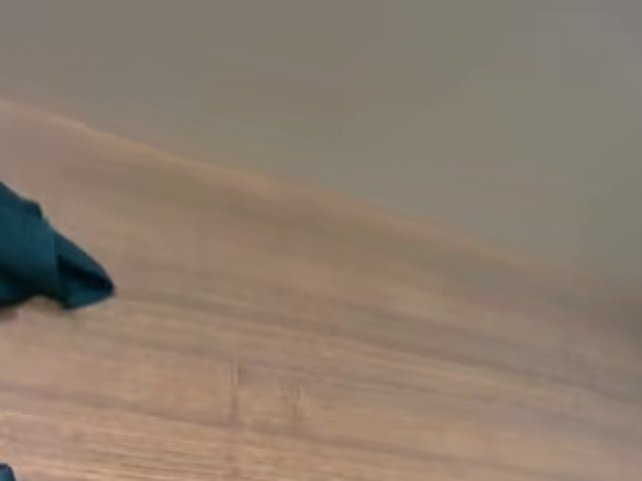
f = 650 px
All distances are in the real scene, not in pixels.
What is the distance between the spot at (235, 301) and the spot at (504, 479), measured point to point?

20.3 centimeters

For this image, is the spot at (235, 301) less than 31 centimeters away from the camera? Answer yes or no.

no

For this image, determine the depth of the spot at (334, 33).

57.0 centimeters

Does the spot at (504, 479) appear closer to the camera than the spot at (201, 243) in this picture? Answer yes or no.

yes

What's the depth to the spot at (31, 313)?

35.5 centimeters

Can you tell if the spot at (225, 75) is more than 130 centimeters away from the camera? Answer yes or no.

no

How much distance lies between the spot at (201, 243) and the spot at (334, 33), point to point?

22.4 centimeters

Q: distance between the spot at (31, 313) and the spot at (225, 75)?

30.0 centimeters

